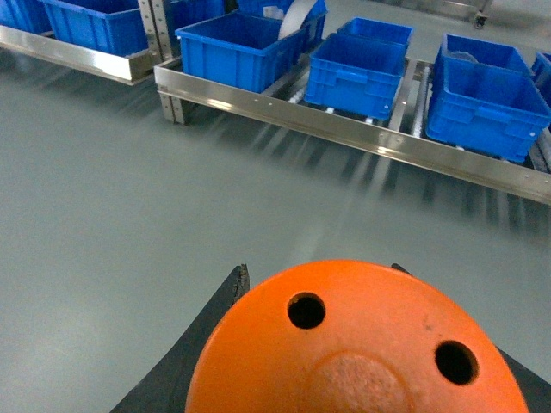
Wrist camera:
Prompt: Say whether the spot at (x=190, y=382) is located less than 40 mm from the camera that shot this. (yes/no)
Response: no

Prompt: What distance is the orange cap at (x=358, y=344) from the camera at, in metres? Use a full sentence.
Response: From where the picture was taken, the orange cap at (x=358, y=344) is about 0.072 m away.

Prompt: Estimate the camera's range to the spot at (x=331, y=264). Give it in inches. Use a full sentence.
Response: From the viewpoint of this photo, the spot at (x=331, y=264) is 3.2 in away.

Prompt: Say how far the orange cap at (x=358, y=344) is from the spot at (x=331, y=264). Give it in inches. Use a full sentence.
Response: In the real scene, the orange cap at (x=358, y=344) and the spot at (x=331, y=264) are separated by 0.7 in, point to point.

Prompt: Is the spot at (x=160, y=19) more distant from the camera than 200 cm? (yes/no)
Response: no

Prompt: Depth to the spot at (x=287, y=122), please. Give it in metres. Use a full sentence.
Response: Looking through the camera, the spot at (x=287, y=122) is about 1.270 m away.

